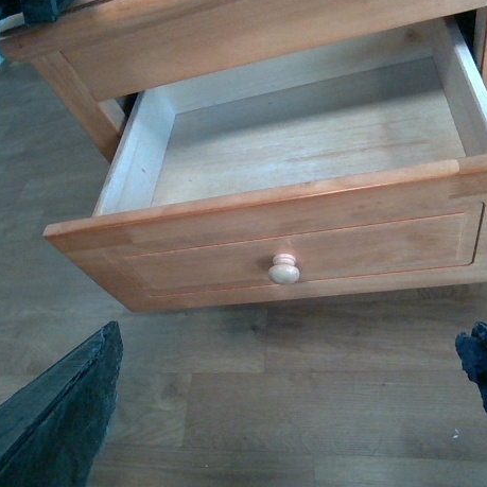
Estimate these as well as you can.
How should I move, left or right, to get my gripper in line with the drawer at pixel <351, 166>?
Right.
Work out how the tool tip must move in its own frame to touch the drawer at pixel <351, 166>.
Right: 9.2 cm, then down: 8.3 cm, then forward: 33.3 cm.
